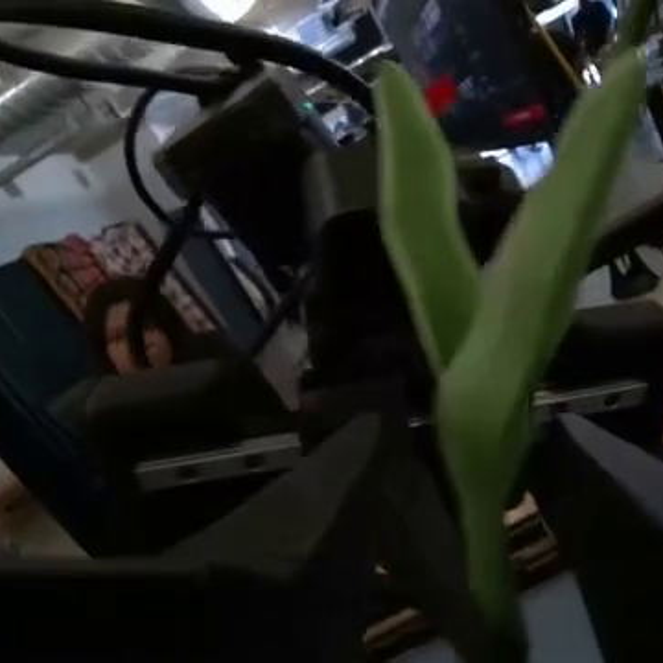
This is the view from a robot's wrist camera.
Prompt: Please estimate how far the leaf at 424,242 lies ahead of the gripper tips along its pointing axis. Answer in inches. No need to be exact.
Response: 1 in

